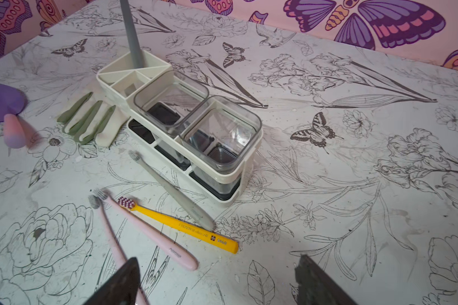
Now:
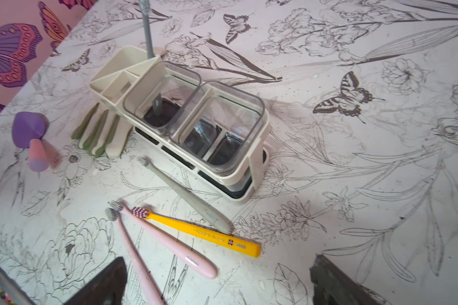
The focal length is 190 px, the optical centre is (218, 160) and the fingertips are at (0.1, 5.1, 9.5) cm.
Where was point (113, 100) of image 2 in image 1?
[121, 94]
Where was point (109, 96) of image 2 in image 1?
[117, 89]
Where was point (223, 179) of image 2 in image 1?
[223, 176]
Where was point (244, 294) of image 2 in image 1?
[220, 286]
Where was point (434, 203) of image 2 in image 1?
[372, 221]
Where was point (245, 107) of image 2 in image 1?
[244, 123]
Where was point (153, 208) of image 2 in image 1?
[139, 201]
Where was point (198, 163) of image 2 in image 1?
[199, 160]
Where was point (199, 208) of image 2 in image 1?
[185, 205]
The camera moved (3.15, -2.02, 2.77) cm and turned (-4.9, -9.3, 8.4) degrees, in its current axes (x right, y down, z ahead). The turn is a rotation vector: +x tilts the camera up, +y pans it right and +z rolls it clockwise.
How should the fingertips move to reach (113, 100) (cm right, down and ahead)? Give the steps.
Same point in image 1: (121, 94)
Lens distortion: small
With the camera's turn undone = (121, 94) rotated by (4.9, 9.3, -8.4) degrees = (146, 93)
Shift in x = 146 − 113 = 33 px
Pixels from centre = 146 − 218 = -72 px
Depth = (focal length × move right − pixels from centre × move ahead) / shift = (190 × 3.15 − (-72) × 2.77) / 33 = (598.5 − (-199.44)) / 33 = 797.94 / 33 = 24.2 cm
Right of the camera ≈ -13.4 cm
Down from the camera ≈ -7.1 cm
From the fingertips = (right, down, depth) − fingertips = (-13.4, -7.1, 24.2) − (0.1, 5.1, 9.5) = (-13.5, -12.2, 14.7) cm
Between the fingers? no
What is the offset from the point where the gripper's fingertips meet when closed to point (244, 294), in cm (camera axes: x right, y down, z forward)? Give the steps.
Same point in image 1: (220, 286)
Lens distortion: small
With the camera's turn undone = (220, 286) rotated by (4.9, 9.3, -8.4) degrees = (267, 263)
Shift in y = 263 − 294 = -31 px
Pixels from centre = 263 − 160 = 103 px
Depth = (focal length × move down − pixels from centre × move ahead) / shift = (190 × (-2.02) − 103 × 2.77) / (-31) = (-383.8 − 285.31) / (-31) = -669.11 / (-31) = 21.6 cm
Right of the camera ≈ 3.0 cm
Down from the camera ≈ 14.3 cm
From the fingertips = (right, down, depth) − fingertips = (3.0, 14.3, 21.6) − (0.1, 5.1, 9.5) = (2.9, 9.2, 12.1) cm
Between the fingers? no
